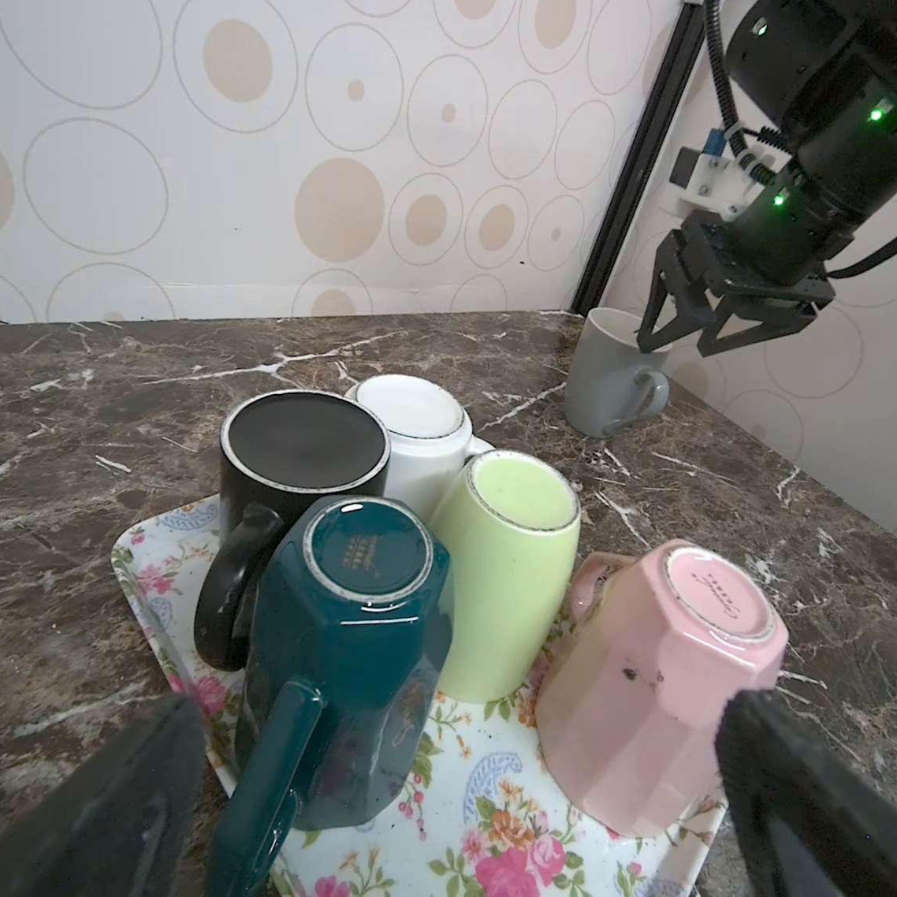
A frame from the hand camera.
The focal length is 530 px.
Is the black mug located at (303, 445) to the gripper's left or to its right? Left
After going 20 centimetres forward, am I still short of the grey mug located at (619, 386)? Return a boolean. True
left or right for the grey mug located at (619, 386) Right
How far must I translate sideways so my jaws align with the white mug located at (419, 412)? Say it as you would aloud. Left two centimetres
